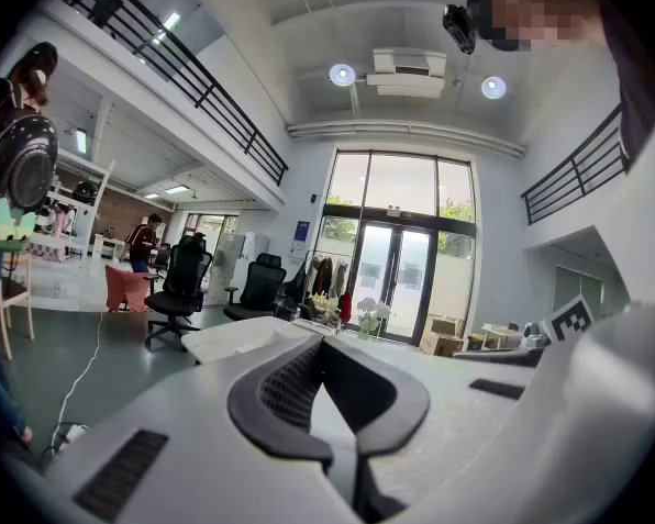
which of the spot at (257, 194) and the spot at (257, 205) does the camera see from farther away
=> the spot at (257, 205)
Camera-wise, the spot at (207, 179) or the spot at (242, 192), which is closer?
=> the spot at (207, 179)
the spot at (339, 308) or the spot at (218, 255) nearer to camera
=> the spot at (339, 308)
